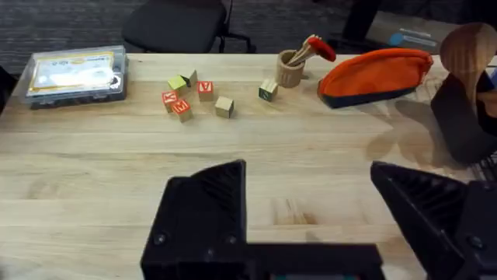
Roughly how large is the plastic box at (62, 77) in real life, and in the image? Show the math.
Actual size ≈ 23.5 cm
Opposite edges: (20, 82), (127, 71)
Apparent size = sqrt((127 - 20)^2 + (82 - 71)^2) = 108 px
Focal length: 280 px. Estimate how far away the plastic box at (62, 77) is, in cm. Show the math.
Depth = focal length * actual size / apparent size = 280 * 23.5 / 108 = 60.9 cm
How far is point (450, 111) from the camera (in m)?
0.503
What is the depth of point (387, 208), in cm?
49.2
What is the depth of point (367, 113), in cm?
59.8
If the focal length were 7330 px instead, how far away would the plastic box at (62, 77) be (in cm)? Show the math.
Depth = focal length * actual size / apparent size = 7330 * 23.5 / 108 = 1595.0 cm
